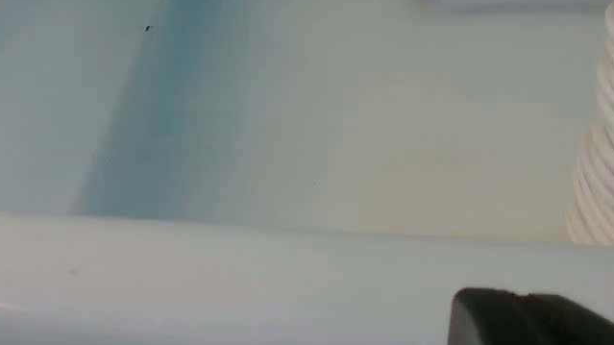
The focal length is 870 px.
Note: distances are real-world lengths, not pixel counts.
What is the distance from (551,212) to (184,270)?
0.872 feet

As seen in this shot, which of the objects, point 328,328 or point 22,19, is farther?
point 22,19

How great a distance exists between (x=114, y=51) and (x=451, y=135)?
0.610 feet

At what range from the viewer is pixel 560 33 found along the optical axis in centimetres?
53.2

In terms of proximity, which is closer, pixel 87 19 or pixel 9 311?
pixel 9 311

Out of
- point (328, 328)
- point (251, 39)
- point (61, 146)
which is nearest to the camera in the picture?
point (328, 328)

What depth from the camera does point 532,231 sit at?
1.255ft

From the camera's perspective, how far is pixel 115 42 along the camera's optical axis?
1.551ft

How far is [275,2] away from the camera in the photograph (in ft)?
1.855

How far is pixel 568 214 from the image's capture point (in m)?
0.391

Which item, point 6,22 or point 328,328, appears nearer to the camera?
point 328,328

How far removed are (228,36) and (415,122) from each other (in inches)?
5.48

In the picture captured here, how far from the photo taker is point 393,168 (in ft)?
1.365

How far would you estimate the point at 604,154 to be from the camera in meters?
0.296

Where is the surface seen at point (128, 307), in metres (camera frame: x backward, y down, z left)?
(-0.152, 0.024, 0.031)

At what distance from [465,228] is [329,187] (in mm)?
62

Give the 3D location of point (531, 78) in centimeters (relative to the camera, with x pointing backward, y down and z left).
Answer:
(-48.8, -5.2, -12.0)

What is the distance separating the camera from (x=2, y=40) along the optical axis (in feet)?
1.068

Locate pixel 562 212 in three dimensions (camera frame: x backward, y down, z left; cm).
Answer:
(-39.3, 1.7, -10.8)

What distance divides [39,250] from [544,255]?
0.092m

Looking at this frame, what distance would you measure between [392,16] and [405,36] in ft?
0.089

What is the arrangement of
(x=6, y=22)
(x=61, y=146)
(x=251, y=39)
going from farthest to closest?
(x=251, y=39)
(x=61, y=146)
(x=6, y=22)

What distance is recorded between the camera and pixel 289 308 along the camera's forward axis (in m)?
0.151
